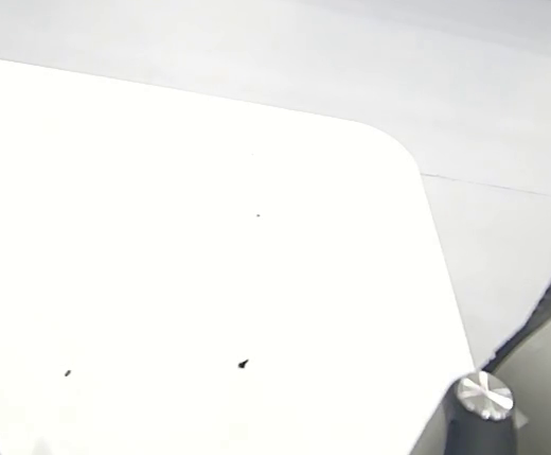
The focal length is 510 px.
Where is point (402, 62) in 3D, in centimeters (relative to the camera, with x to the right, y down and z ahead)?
(42.5, -57.0, 183.7)

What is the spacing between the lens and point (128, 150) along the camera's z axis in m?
0.364

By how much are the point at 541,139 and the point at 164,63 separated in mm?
1225

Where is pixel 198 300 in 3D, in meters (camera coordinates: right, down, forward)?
(-0.048, 0.044, 0.296)

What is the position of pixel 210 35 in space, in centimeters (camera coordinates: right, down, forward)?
(-22.8, -62.4, 168.4)

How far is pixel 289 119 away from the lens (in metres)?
0.429

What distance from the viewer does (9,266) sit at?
0.278 metres

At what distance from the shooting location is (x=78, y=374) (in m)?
0.248

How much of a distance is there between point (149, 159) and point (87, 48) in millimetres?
1328

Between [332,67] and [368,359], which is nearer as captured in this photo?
[368,359]

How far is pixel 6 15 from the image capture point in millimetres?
1526

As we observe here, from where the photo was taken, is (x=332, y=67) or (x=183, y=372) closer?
(x=183, y=372)

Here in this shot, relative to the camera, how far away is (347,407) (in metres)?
0.274

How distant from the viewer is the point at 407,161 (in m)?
0.427

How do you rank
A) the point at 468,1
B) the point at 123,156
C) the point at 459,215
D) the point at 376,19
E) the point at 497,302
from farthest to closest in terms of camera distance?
the point at 468,1 > the point at 376,19 > the point at 459,215 > the point at 497,302 > the point at 123,156

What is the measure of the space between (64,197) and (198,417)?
0.551ft

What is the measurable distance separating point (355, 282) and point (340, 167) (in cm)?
11.0

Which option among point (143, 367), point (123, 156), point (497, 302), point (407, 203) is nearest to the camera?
point (143, 367)

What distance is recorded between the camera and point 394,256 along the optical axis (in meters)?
0.357

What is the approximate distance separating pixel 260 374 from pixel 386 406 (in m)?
0.072

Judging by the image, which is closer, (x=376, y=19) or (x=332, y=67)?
(x=332, y=67)

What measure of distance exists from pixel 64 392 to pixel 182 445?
2.54 inches

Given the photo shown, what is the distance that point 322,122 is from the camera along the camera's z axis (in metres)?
0.436
